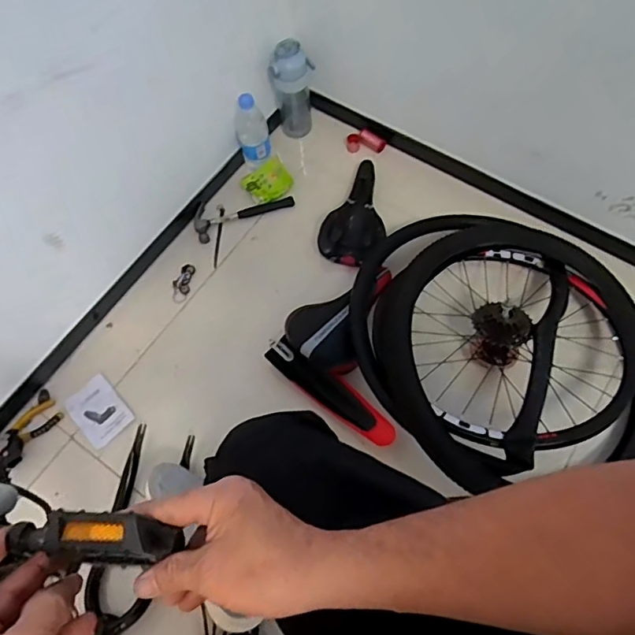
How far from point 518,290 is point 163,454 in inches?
30.01

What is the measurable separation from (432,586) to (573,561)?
7.8 cm

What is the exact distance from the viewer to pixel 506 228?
3.475ft

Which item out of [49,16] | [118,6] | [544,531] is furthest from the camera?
[118,6]

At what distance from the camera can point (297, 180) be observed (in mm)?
1401

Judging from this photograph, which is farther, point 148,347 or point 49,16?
point 148,347

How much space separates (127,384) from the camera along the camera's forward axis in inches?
42.35

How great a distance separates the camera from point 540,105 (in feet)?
3.58

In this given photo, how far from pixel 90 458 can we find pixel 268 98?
2.771 feet

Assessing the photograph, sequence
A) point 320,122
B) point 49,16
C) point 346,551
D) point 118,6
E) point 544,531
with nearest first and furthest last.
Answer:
1. point 544,531
2. point 346,551
3. point 49,16
4. point 118,6
5. point 320,122

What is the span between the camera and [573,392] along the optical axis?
2.920 feet

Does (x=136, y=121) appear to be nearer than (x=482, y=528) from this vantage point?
No

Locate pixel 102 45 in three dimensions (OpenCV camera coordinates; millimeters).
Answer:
(-352, -444, 872)

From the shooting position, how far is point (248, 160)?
3.991 ft

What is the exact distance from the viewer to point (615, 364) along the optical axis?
0.94 metres

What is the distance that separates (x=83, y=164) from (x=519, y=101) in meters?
0.88

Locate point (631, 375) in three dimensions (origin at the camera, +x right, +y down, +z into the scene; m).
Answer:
(0.533, 0.098, 0.908)

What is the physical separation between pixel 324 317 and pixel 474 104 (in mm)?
663

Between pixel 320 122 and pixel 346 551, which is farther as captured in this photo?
pixel 320 122

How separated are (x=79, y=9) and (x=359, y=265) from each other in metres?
0.64

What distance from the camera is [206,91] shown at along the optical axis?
108.1cm

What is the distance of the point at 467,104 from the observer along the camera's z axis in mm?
1278

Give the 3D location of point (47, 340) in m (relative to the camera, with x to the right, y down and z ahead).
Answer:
(-0.516, 0.044, 1.023)
